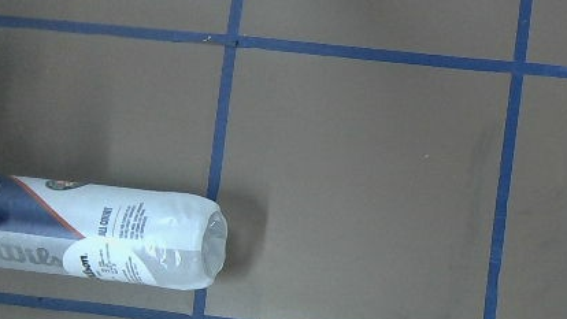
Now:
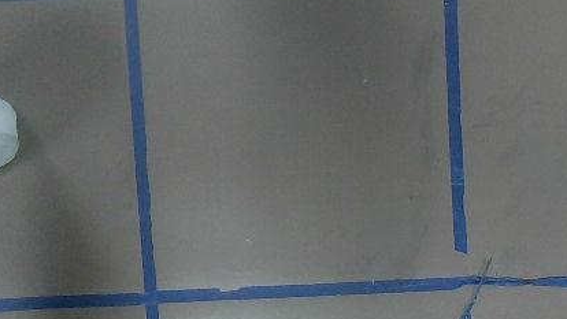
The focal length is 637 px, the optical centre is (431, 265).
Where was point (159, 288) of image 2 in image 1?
[206, 312]
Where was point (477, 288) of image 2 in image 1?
out of view
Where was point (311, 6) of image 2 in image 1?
[389, 83]
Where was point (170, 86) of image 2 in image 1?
[251, 134]
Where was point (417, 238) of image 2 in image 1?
[450, 306]
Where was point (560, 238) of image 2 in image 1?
out of view
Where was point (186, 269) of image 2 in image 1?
[235, 299]
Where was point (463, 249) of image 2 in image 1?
out of view
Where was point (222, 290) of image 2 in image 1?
out of view
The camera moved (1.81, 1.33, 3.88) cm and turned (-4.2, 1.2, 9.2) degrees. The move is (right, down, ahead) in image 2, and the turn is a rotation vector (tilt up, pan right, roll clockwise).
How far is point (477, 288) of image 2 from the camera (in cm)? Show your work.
In image 1: out of view, so can't triangulate
Depth ≈ 49.4 cm
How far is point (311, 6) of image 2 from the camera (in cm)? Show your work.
In image 1: (389, 83)
Lens distortion: small
Without the rotation = (389, 83) rotated by (4.2, -1.2, -9.2) degrees = (341, 42)
Parallax in y = 42 - 6 = 36 px
Pixels from centre = 42 - 265 = -223 px
Depth = (focal length * move down - pixels from centre * move ahead) / parallax = (637 * 1.33 - (-223) * 3.88) / 36 = (847.21 - (-865.24)) / 36 = 1712.45 / 36 = 47.6 cm
